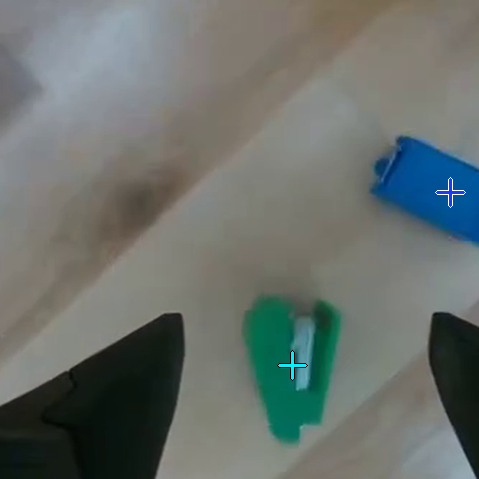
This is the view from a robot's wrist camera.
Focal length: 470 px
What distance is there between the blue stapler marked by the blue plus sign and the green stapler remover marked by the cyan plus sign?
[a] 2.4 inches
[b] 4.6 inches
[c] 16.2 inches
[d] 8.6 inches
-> [a] 2.4 inches
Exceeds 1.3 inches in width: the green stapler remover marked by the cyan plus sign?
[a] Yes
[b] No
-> [b] No
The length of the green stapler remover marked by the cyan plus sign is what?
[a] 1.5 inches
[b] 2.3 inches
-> [a] 1.5 inches
